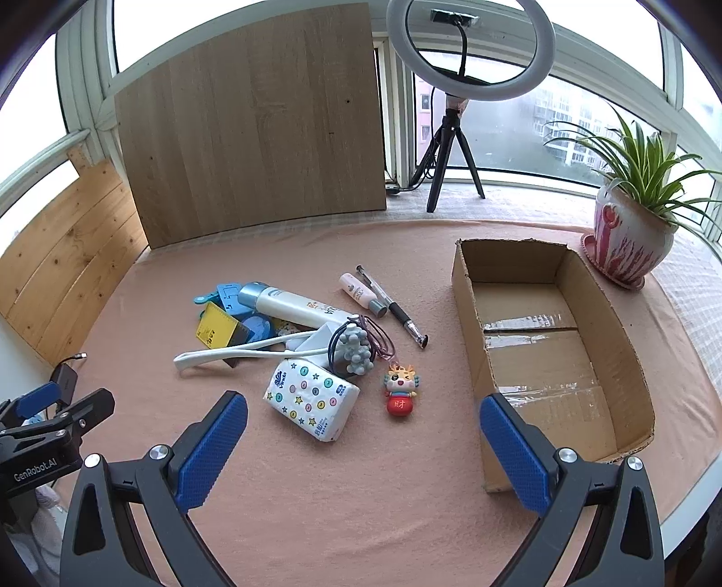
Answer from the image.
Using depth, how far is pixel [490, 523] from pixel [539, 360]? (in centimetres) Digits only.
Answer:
17.3
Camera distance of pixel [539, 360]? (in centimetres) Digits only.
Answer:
25.2
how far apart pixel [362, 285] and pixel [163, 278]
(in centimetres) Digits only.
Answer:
38.7
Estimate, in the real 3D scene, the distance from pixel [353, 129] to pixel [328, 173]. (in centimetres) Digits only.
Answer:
9.1
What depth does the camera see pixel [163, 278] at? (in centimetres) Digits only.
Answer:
42.3
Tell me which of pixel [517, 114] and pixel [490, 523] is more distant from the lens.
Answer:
pixel [517, 114]
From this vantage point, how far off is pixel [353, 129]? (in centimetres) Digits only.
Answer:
39.1
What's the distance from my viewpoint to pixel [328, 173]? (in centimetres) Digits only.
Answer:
44.0
